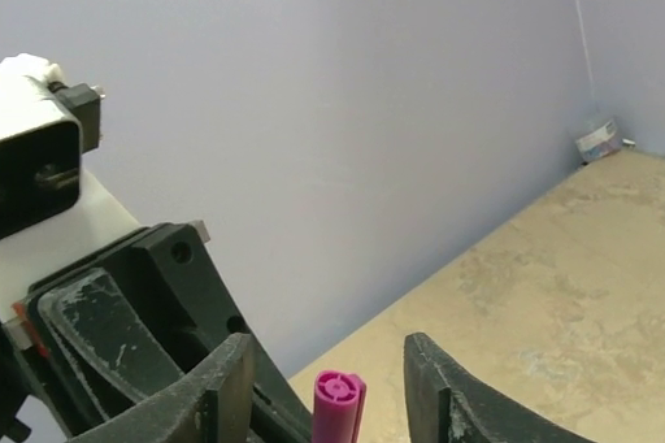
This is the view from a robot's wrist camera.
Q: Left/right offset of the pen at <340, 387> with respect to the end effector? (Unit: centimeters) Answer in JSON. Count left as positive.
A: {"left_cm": -0.3}
